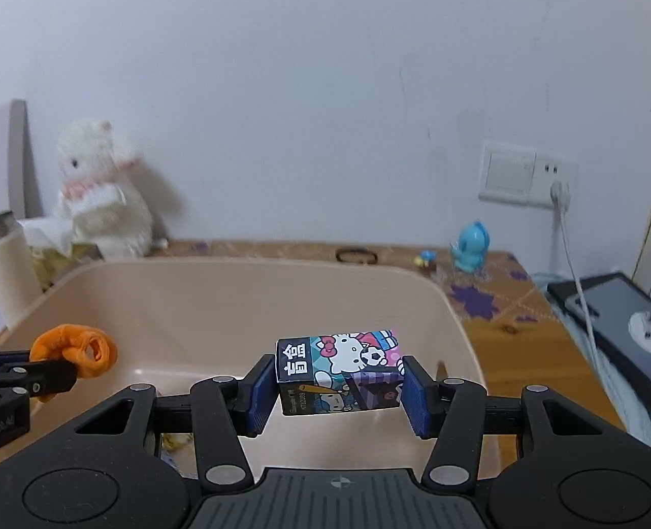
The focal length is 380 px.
> distance from point (554,106) to point (482,231) (millimetres)? No need to be exact. Write numbers in words.
two hundred forty-one millimetres
> Tell me the distance between the camera and point (607,359). (in millimetres) No need to be exact. Write numbers in words.
four hundred eighteen millimetres
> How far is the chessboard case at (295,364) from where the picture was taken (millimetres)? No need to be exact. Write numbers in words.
not in view
